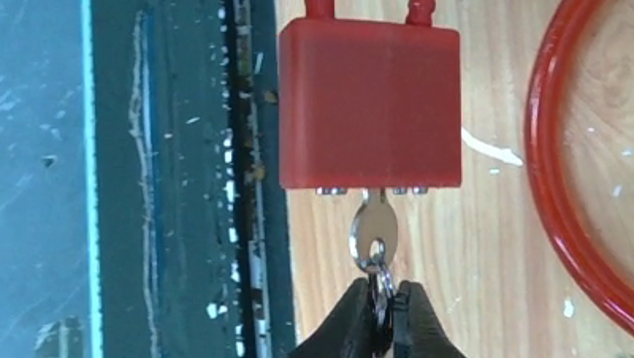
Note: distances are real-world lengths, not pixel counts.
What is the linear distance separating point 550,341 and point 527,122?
8.3 centimetres

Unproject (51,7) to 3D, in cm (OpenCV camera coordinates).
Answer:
(-17.6, -11.6, 49.7)

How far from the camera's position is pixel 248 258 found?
36.4 cm

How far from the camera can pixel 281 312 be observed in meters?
0.35

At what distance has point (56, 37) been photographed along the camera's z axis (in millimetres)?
489

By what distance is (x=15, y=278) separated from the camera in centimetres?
50.2

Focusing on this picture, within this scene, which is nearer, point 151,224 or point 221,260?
point 221,260

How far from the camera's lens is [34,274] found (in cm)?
48.5

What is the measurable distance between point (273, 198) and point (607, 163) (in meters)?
0.18

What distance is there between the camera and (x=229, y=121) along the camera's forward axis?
1.234ft

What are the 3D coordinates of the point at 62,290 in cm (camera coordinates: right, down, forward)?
(-16.0, 7.2, 46.0)

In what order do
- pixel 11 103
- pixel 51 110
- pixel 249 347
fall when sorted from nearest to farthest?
1. pixel 249 347
2. pixel 51 110
3. pixel 11 103

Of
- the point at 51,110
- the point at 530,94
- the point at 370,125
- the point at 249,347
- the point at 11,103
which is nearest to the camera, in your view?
the point at 370,125

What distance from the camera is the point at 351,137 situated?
12.3 cm

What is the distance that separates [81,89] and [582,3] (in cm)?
33.1

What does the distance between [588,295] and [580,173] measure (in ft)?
0.15

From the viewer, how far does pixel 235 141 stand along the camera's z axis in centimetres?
37.4

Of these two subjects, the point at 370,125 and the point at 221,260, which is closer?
the point at 370,125

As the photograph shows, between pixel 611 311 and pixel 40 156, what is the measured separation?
398 mm

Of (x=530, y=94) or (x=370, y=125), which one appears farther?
(x=530, y=94)

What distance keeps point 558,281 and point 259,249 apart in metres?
0.17

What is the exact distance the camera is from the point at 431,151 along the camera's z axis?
0.13 metres

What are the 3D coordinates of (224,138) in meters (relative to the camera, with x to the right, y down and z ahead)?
(-0.047, -0.021, 0.375)
